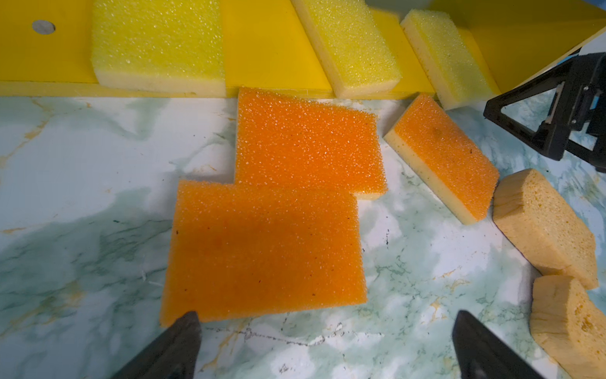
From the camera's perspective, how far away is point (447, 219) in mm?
245

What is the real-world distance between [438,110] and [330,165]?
0.146 meters

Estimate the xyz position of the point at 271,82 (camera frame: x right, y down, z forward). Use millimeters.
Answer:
(-25, -82, 211)

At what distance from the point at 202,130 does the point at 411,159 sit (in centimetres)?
18.4

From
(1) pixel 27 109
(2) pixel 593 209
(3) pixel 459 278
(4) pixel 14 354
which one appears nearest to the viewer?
(4) pixel 14 354

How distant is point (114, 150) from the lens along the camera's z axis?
165 mm

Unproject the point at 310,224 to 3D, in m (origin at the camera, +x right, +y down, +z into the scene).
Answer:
(0.006, 0.022, 0.179)

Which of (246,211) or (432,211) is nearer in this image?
(246,211)

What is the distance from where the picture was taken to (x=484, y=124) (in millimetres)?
318

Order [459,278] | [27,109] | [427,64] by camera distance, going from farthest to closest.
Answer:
[427,64] > [459,278] > [27,109]

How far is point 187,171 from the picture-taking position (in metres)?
0.178

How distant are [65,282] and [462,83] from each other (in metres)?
0.360

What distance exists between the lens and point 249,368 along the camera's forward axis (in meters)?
0.156

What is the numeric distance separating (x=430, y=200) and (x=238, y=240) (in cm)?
18.4

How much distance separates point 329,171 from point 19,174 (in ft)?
0.578

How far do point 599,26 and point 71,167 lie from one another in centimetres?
47.8

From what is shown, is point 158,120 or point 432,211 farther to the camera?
point 432,211

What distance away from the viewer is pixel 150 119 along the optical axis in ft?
0.586

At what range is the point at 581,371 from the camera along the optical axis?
22.4 centimetres

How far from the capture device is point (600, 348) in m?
0.215

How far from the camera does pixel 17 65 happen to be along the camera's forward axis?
151 mm

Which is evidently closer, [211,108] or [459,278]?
[211,108]

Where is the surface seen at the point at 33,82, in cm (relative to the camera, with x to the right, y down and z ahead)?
(-14.8, -5.6, 15.2)
